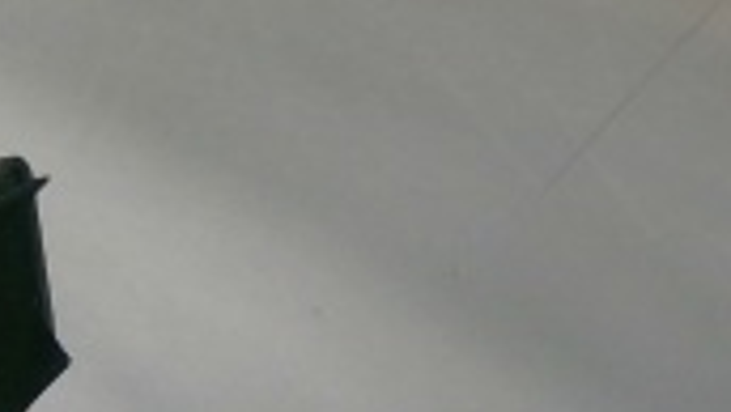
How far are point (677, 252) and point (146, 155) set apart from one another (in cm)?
12.8

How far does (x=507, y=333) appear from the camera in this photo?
174 millimetres

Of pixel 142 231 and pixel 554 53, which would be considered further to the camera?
pixel 554 53

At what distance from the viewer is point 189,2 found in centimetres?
27.8

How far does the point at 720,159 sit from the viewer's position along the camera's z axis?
19.5 centimetres

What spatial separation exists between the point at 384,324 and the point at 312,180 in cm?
4.7

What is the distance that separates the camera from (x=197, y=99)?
0.24 meters

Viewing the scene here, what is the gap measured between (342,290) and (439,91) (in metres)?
0.06

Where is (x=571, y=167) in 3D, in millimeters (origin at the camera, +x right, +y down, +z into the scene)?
(46, -9, 202)

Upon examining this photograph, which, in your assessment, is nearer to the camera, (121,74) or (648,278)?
(648,278)

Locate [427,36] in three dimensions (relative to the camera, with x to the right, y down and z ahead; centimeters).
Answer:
(1.7, -4.6, 24.5)

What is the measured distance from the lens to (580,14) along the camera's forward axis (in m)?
0.24

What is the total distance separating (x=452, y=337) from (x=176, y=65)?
0.400 ft

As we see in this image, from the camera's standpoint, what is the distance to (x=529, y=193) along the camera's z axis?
19.9 cm

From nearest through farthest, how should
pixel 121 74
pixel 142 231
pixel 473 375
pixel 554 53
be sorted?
pixel 473 375, pixel 142 231, pixel 554 53, pixel 121 74

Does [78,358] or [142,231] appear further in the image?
[142,231]

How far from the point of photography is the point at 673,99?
21.1 cm

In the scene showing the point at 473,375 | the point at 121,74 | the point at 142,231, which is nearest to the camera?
the point at 473,375

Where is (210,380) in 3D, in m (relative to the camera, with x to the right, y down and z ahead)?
(-0.029, 0.033, 0.179)

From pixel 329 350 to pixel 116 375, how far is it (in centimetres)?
4.2

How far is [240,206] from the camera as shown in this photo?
0.21 m

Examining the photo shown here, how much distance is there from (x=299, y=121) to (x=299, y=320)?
0.204 feet

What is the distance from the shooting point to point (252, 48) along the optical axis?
25.4 centimetres
